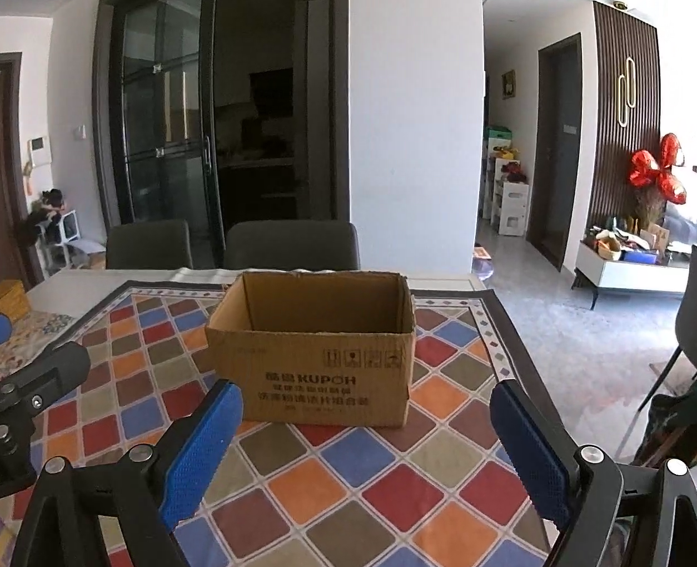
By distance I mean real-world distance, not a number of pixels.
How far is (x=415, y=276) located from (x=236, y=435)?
567 mm

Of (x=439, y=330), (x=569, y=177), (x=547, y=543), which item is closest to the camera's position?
(x=547, y=543)

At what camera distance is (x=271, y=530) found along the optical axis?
0.908 feet

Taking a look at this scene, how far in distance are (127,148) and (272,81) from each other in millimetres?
1131

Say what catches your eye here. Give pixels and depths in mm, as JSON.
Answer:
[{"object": "open brown cardboard box", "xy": [317, 369], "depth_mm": 363}]

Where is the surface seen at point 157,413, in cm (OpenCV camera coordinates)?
(-28.2, 18.8, 42.0)

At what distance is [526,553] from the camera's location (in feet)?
0.737

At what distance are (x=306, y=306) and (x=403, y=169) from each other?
114.6 centimetres

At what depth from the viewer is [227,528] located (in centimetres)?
27.3

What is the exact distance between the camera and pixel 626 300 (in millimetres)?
2061

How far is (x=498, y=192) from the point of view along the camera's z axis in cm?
352.9

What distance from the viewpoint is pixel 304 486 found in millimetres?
330

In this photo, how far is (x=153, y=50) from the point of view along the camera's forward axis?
4.517 feet

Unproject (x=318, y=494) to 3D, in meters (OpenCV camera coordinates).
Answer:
(-0.035, 0.228, 0.321)

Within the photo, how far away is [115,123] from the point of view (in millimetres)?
1555

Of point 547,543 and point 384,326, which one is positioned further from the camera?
point 384,326

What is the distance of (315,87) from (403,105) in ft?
1.562

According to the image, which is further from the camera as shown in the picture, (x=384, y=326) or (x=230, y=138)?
(x=230, y=138)
